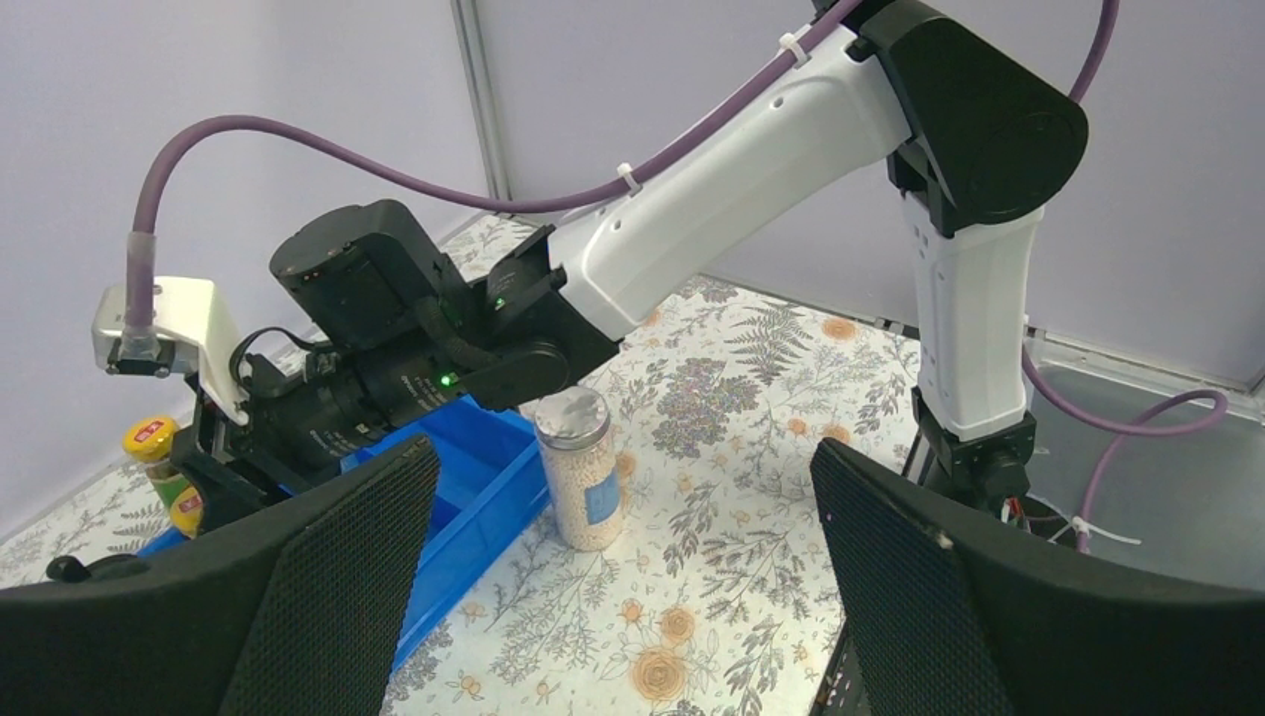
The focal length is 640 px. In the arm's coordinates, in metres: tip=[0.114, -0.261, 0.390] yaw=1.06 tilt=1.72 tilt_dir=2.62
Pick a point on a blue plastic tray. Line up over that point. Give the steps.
Blue plastic tray: at (490, 492)
Spot straight below the gripper: below the image
Error right in the image ≈ -0.130 m
Error up in the image ≈ 0.223 m
Image right, in the arm's axes = (cos(yaw), sin(yaw)) = (cos(1.06), sin(1.06)) = (0.489, 0.872)
Image up, in the arm's axes = (-sin(yaw), cos(yaw)) = (-0.872, 0.489)
Move = error right * image right + error up * image up = -0.130 * (0.489, 0.872) + 0.223 * (-0.872, 0.489) = (-0.258, -0.004) m
New position = tip + move = (0.114, -0.261) + (-0.258, -0.004) = (-0.144, -0.265) m
Distance to move = sqrt((-0.258)^2 + (-0.004)^2) = 0.258 m
Already lined up (within 0.02 m)? 0.258 >= 0.02, so no
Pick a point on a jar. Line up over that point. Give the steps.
Jar: at (573, 413)
Spot straight below the gripper: below the image
Error right in the image ≈ -0.055 m
Error up in the image ≈ 0.243 m
Image right, in the arm's axes = (cos(yaw), sin(yaw)) = (cos(1.06), sin(1.06)) = (0.489, 0.872)
Image up, in the arm's axes = (-sin(yaw), cos(yaw)) = (-0.872, 0.489)
Move = error right * image right + error up * image up = -0.055 * (0.489, 0.872) + 0.243 * (-0.872, 0.489) = (-0.239, 0.071) m
New position = tip + move = (0.114, -0.261) + (-0.239, 0.071) = (-0.125, -0.190) m
Distance to move = sqrt((-0.239)^2 + 0.071^2) = 0.249 m
Already lined up (within 0.02 m)? 0.249 >= 0.02, so no
